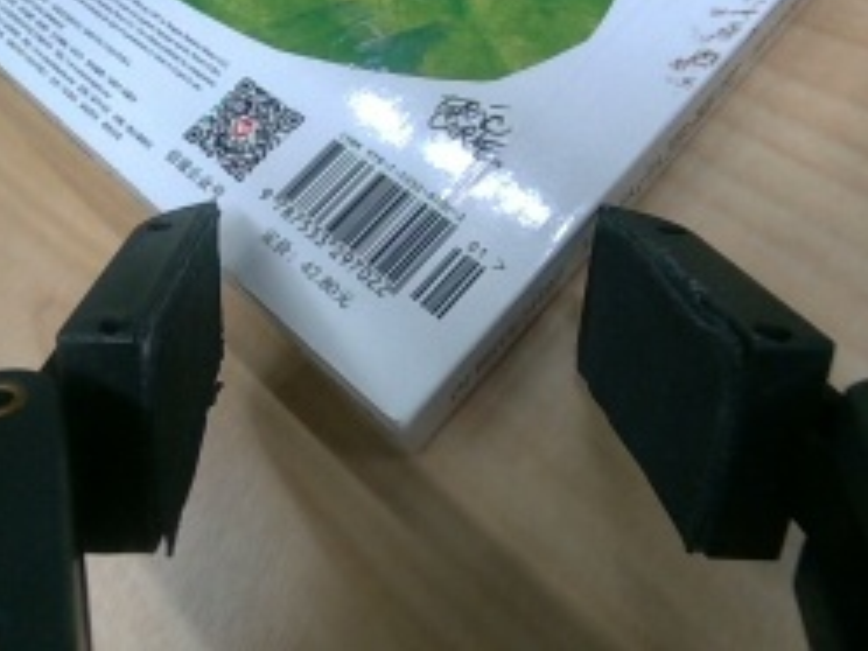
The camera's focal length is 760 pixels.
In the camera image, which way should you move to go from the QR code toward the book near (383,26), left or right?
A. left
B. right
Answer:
B
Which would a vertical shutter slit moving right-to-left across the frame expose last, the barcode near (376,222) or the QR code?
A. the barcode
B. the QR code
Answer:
B
